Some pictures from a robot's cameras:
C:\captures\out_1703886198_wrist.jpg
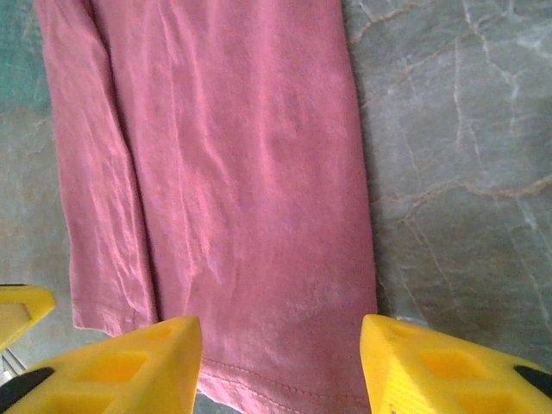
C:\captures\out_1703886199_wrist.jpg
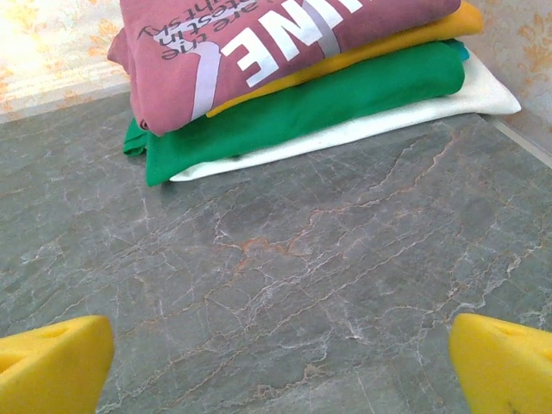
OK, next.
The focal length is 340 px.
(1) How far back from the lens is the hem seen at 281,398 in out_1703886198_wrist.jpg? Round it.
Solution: around 5 inches
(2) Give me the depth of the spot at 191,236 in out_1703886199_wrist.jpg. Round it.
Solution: around 9 inches
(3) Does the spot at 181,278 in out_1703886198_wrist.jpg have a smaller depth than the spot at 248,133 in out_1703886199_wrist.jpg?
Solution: yep
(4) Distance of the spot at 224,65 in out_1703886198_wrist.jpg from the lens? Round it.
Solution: around 5 inches
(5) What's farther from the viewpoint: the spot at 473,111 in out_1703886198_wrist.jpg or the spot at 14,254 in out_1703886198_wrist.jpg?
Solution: the spot at 14,254 in out_1703886198_wrist.jpg
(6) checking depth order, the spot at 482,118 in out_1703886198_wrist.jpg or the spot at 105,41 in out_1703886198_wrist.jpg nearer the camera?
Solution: the spot at 482,118 in out_1703886198_wrist.jpg
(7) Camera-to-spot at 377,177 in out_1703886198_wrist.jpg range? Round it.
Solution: around 4 inches
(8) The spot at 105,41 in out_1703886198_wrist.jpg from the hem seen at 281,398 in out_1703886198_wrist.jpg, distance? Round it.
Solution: around 8 inches
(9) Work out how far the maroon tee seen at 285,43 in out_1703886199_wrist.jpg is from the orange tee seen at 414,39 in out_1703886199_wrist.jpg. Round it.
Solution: around 4 inches
